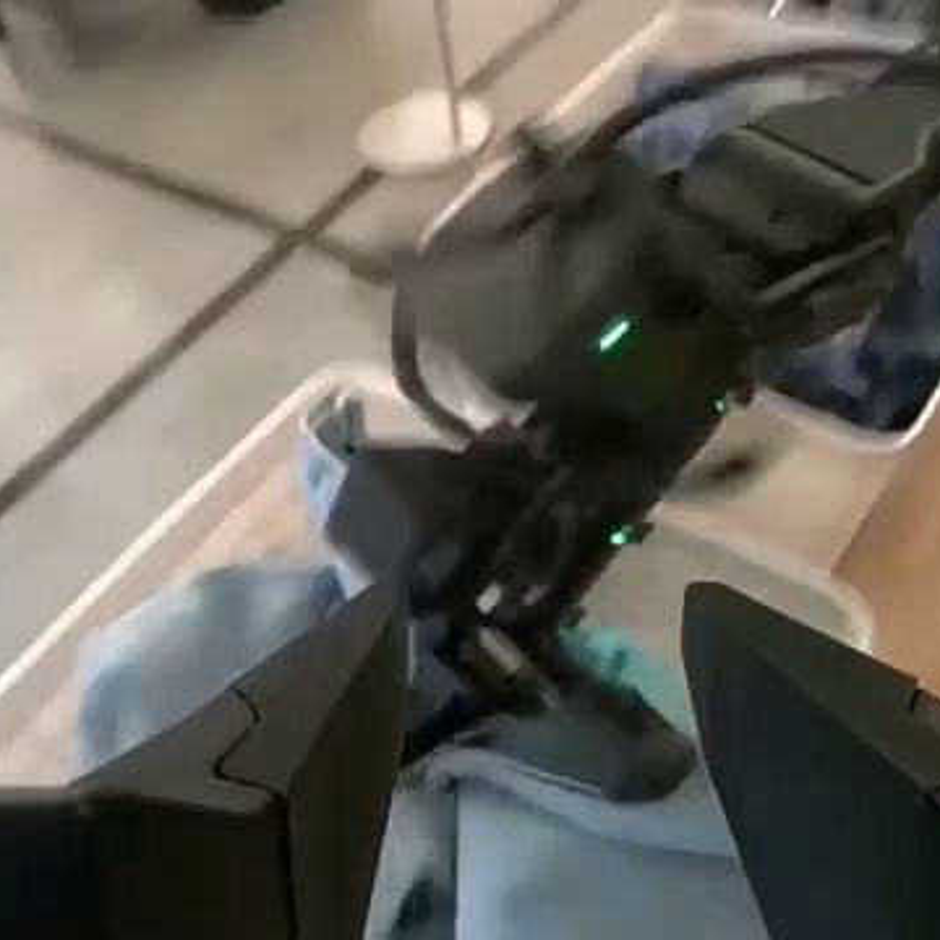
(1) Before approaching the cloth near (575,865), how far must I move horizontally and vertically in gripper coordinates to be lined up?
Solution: 0.9 inches right, then 6.8 inches down
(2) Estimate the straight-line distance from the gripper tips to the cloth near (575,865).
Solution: roughly 8.7 inches
